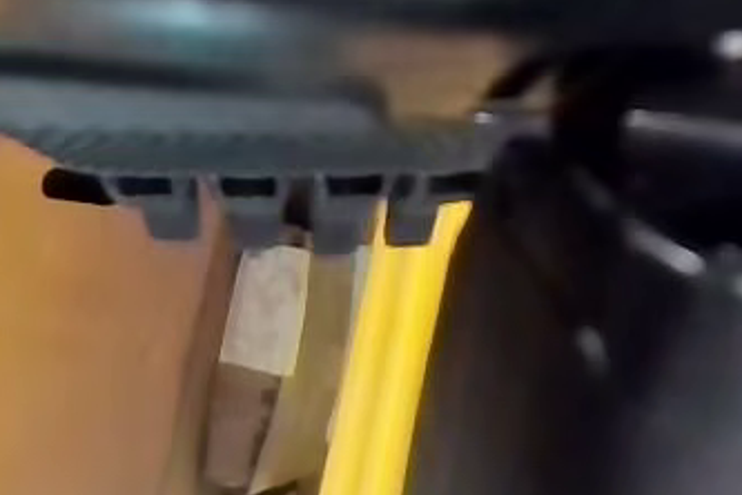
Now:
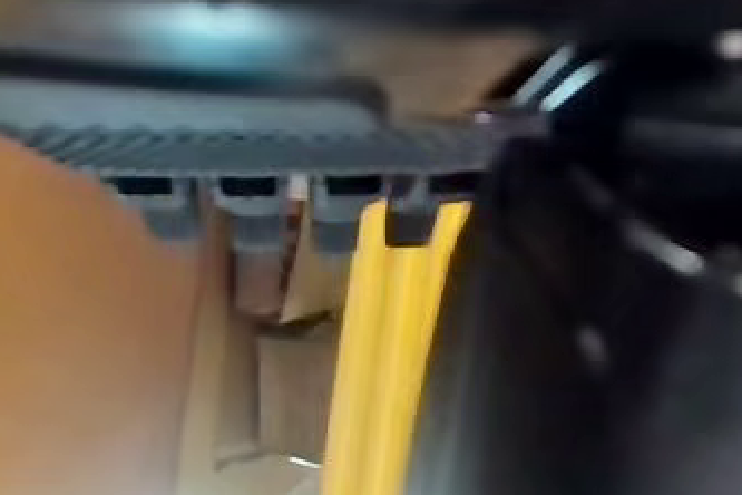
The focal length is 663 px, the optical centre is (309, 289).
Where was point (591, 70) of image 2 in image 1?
on the gripper
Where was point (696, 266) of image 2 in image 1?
on the gripper
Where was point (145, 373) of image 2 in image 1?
out of view
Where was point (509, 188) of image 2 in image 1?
on the gripper
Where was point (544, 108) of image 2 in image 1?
on the gripper
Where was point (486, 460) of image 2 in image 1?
on the gripper
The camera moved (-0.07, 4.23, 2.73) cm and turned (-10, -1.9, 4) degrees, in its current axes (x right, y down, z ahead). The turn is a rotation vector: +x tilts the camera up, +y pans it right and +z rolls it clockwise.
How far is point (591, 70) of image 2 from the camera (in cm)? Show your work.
Same point in image 1: it moves with the camera, so can't triangulate
Depth by eye: about 5.7 cm
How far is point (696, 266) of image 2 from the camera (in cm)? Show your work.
Same point in image 1: it moves with the camera, so can't triangulate
Depth by eye: about 4.3 cm
